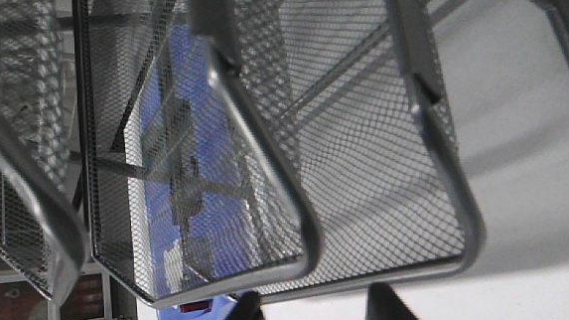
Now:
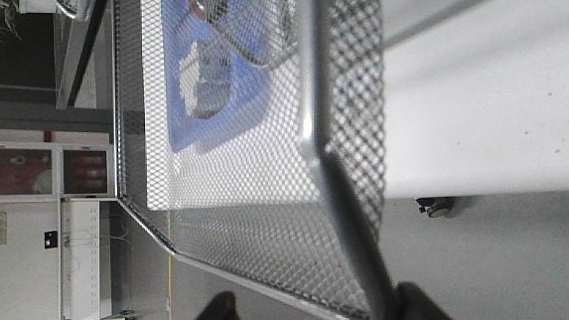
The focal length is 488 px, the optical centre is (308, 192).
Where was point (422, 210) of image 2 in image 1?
out of view
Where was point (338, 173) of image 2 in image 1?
moved
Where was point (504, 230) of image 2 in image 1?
out of view
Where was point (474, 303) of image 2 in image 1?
out of view
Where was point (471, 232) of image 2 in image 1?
out of view
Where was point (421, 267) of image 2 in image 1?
out of view
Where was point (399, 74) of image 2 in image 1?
out of view
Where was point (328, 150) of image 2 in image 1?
moved
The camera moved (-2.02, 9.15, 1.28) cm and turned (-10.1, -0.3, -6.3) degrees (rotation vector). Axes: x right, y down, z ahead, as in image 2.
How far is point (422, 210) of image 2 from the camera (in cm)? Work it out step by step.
Same point in image 1: out of view, so can't triangulate
Depth: about 134.8 cm
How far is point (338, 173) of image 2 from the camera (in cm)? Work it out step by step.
Same point in image 1: it moved, so can't triangulate
Depth: about 9.6 cm
